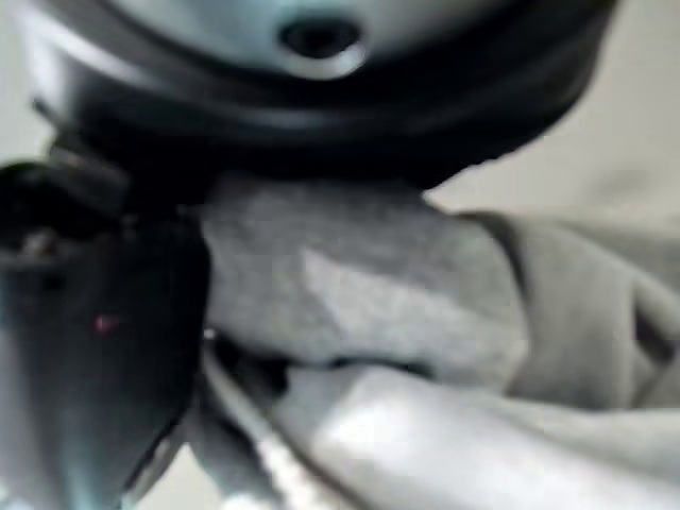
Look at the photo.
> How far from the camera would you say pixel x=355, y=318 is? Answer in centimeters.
7.4 centimeters
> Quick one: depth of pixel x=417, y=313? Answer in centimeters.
7.6 centimeters
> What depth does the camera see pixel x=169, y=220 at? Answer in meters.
0.064 meters
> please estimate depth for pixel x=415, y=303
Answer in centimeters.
7.6 centimeters
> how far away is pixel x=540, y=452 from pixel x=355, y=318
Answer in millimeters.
46 millimeters
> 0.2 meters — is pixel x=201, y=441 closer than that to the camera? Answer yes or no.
Yes
